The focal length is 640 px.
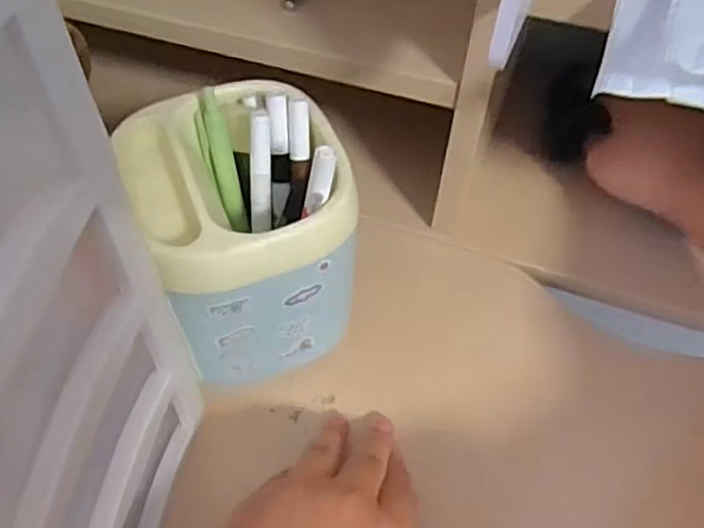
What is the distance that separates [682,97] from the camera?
24.7 centimetres

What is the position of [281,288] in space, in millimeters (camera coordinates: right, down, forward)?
(-31, 11, 278)

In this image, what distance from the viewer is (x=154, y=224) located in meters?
0.277

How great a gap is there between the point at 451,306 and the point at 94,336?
0.229m

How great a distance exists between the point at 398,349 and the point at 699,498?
16.6cm

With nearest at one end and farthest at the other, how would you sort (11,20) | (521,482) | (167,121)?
(11,20) → (167,121) → (521,482)

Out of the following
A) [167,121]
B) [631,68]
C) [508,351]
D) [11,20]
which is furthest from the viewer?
[508,351]

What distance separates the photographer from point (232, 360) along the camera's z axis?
1.009 ft

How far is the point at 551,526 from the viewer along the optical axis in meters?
0.318

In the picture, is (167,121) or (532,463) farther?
(532,463)

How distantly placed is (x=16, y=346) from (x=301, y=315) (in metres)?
0.156

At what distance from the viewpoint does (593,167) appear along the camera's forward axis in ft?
1.361

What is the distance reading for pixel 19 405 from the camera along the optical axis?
0.531 ft

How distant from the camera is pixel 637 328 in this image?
0.380 metres

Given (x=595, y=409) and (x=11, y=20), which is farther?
(x=595, y=409)

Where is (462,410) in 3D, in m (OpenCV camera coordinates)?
(0.059, 0.080, 0.349)

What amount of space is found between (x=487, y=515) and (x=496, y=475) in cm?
2.2

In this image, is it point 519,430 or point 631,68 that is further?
point 519,430

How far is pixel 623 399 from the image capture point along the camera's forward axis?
1.177ft

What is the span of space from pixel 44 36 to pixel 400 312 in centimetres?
26.4

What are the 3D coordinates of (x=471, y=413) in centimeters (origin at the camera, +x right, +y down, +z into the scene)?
(6.4, 8.1, 34.9)

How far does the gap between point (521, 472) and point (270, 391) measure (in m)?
0.137

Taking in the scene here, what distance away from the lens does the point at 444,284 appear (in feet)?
1.295
